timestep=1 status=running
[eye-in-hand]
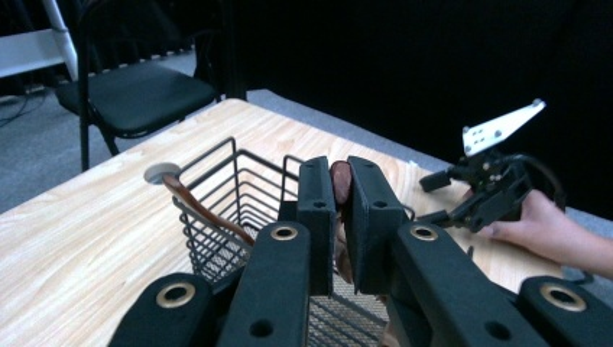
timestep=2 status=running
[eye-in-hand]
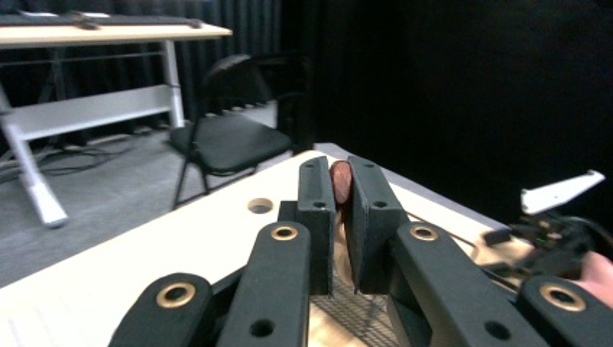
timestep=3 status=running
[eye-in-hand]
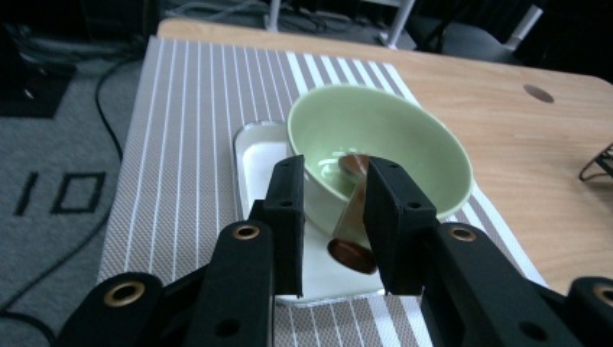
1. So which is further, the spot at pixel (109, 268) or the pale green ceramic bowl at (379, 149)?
The pale green ceramic bowl at (379, 149)
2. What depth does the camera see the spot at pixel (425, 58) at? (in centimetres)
48.0 centimetres
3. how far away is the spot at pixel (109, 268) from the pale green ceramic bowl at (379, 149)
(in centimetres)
20.4 centimetres
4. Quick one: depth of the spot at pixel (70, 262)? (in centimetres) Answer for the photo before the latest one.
41.5 centimetres
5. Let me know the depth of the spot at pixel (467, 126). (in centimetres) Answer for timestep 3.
37.2 centimetres
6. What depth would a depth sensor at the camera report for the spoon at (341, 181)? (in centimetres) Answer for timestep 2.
9.9 centimetres
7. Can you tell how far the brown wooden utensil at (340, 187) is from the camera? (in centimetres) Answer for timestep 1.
9.8 centimetres
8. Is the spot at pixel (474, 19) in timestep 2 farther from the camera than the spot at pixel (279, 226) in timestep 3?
Yes
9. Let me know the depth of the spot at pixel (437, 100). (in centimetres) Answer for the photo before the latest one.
125.4 centimetres
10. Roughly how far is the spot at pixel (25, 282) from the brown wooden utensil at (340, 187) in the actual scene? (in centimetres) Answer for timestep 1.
36.7 centimetres
